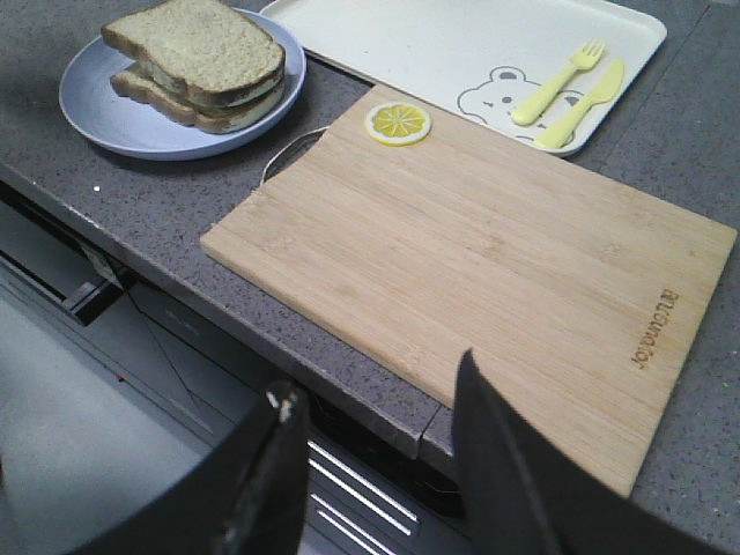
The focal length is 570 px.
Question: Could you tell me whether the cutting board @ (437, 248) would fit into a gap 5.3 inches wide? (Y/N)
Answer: N

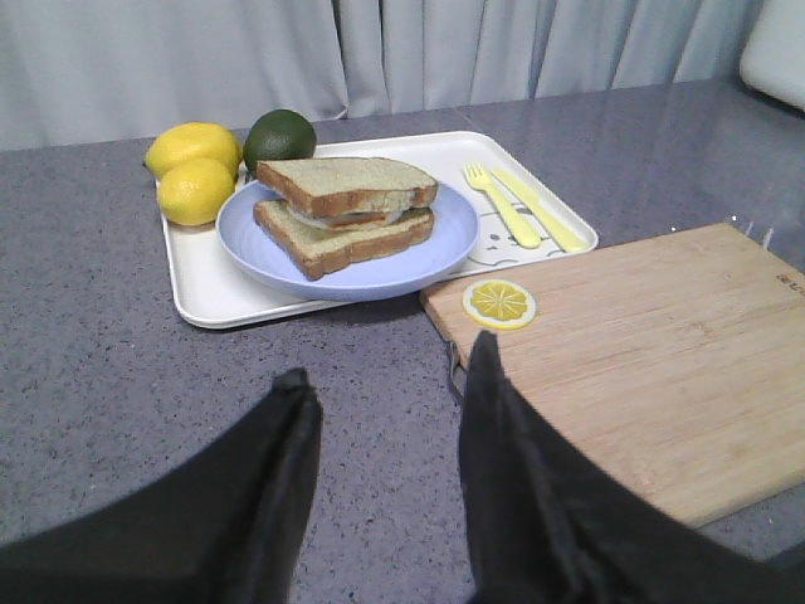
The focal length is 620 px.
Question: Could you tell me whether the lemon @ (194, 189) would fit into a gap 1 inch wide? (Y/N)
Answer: N

